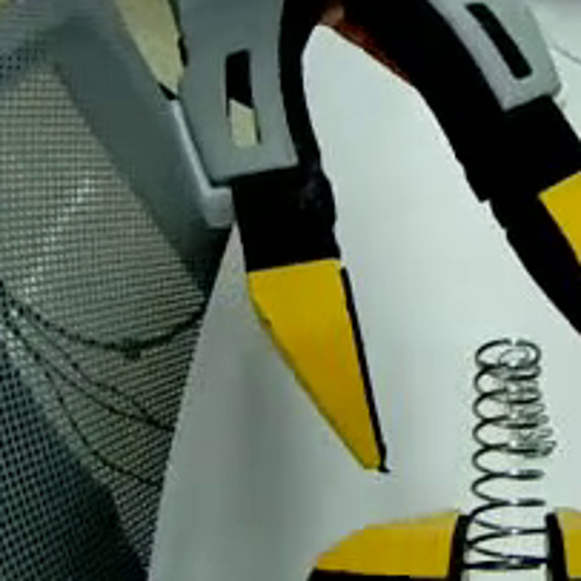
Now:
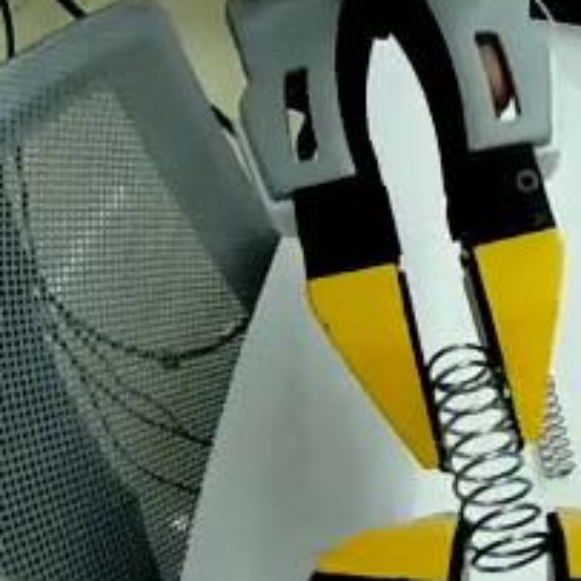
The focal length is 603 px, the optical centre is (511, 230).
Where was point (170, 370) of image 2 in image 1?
[133, 360]
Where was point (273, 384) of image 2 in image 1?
[234, 372]
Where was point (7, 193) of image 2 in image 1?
out of view
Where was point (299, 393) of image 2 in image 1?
[261, 380]
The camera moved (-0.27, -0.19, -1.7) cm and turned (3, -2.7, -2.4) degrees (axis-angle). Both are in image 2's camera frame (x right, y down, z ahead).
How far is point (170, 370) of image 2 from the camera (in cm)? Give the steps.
In image 1: (133, 360)
Lens distortion: too large to triangulate
Depth ≈ 28.0 cm
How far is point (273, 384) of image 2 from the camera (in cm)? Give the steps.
In image 1: (234, 372)
Lens distortion: too large to triangulate
Depth ≈ 27.0 cm
